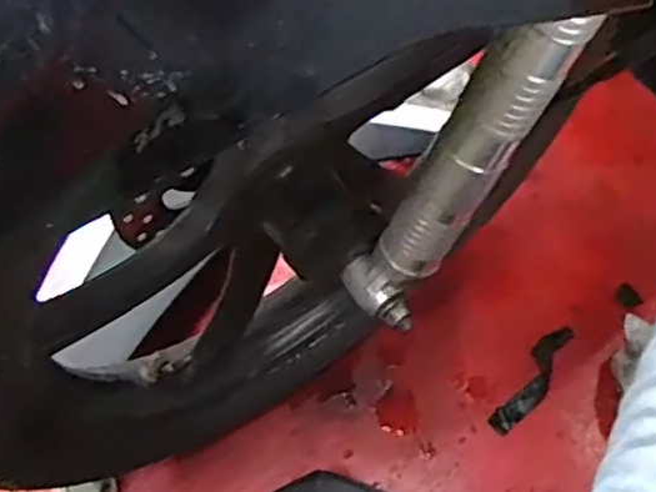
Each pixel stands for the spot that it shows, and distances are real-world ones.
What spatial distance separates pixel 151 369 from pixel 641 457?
33.7cm

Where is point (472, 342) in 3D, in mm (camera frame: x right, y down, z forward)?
(121, 81, 682)

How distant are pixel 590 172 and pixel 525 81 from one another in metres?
0.419

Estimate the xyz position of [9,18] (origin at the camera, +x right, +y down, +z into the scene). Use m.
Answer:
(-0.074, -0.053, 0.189)

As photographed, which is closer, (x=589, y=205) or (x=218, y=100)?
(x=218, y=100)

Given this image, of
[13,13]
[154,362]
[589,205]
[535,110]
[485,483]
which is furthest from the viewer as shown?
[589,205]

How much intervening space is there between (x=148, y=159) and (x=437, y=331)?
13.47 inches

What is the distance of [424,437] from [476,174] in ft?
1.122

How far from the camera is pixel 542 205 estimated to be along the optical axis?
72.1 centimetres

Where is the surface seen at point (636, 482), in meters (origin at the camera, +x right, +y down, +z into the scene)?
(0.104, 0.080, 0.276)

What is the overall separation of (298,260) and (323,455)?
25.3 cm

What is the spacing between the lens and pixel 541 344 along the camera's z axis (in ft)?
2.224

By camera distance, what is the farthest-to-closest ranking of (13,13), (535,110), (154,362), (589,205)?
(589,205), (154,362), (535,110), (13,13)

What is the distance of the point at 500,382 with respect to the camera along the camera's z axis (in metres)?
0.671

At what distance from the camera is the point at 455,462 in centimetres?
64.6

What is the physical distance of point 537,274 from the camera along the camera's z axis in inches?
27.50

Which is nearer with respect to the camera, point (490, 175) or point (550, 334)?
point (490, 175)

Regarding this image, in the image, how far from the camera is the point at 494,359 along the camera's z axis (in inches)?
26.70

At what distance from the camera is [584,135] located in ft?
2.449

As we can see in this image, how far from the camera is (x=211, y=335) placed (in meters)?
0.566

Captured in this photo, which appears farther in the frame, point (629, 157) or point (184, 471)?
point (629, 157)

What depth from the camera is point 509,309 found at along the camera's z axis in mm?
691

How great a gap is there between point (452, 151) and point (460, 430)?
35.2cm
